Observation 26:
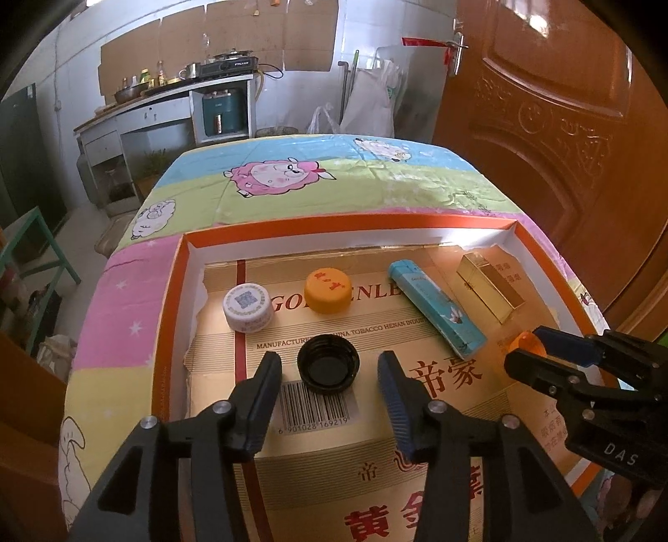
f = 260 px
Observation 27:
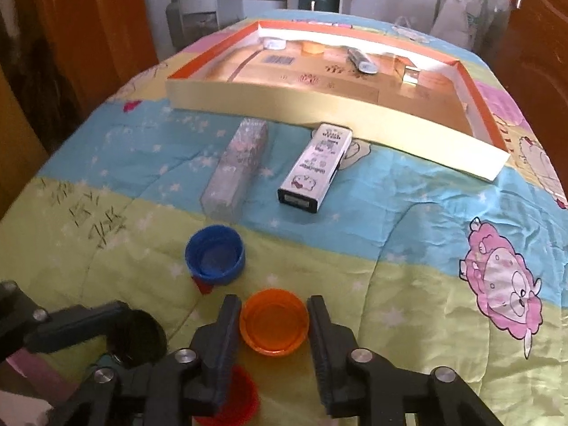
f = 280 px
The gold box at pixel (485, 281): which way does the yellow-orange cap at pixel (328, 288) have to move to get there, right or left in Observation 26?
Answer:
right
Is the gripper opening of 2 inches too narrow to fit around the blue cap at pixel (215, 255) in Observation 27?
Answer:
nope
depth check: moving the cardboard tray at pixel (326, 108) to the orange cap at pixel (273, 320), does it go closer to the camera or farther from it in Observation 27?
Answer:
closer
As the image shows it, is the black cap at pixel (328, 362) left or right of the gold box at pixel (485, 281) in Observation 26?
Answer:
left
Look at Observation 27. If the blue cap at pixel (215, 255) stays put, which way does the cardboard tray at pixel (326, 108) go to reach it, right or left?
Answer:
left
